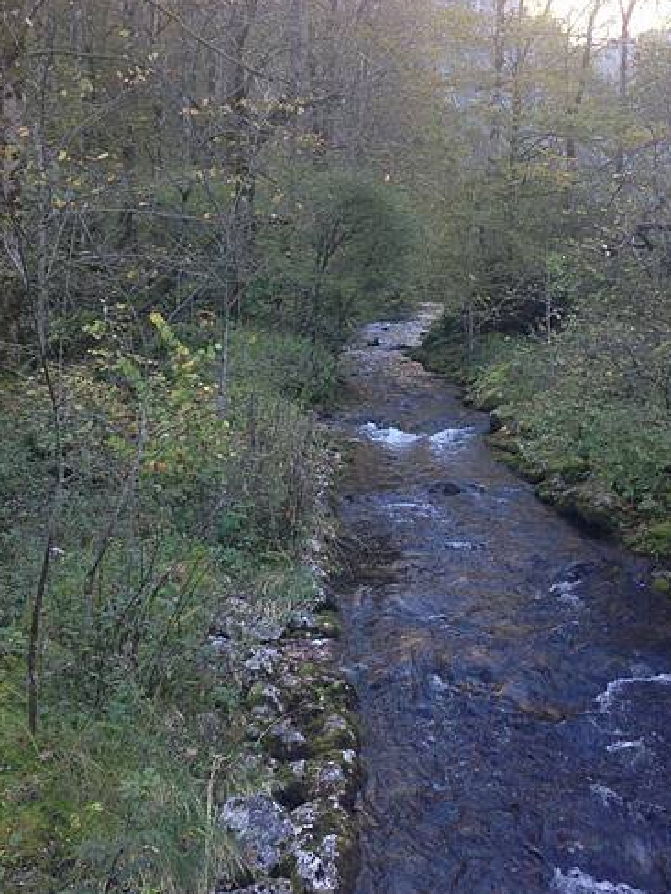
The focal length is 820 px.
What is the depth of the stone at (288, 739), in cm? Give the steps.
Edge pixels: (262, 740), (308, 740)
Real size ≈ 28.0 cm
Apparent size = 308 − 262 = 46 px
Distance from the camera = focal length × real size / apparent size = 820 × 28.0 / 46 = 499.1 cm
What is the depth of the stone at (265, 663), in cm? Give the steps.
Edge pixels: (244, 662), (281, 662)
Real size ≈ 25.7 cm
Apparent size = 281 − 244 = 37 px
Distance from the camera = focal length × real size / apparent size = 820 × 25.7 / 37 = 569.6 cm
